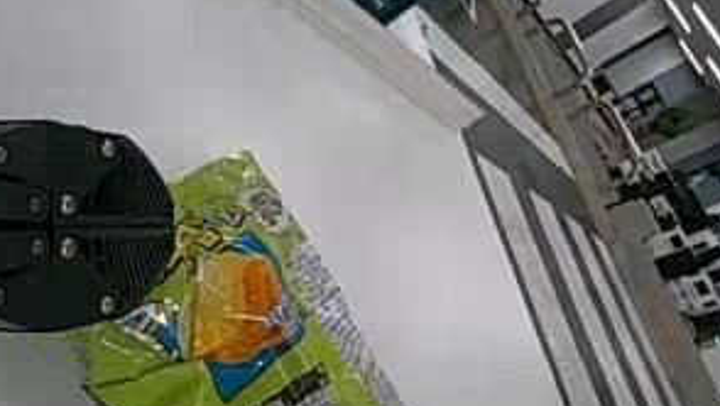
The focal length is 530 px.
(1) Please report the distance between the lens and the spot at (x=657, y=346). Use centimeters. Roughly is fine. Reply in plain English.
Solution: The distance between the lens and the spot at (x=657, y=346) is 580 cm.
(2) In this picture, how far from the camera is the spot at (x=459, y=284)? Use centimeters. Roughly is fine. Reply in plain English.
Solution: The camera is separated from the spot at (x=459, y=284) by 52 cm.
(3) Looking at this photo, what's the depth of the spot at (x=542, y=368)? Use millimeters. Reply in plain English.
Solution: The range from the camera to the spot at (x=542, y=368) is 585 mm.
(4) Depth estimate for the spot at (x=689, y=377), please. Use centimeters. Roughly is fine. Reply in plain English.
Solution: The spot at (x=689, y=377) appears at a camera distance of 601 cm.
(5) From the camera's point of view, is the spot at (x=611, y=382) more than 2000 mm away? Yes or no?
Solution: yes
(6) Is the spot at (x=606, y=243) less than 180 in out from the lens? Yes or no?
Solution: no
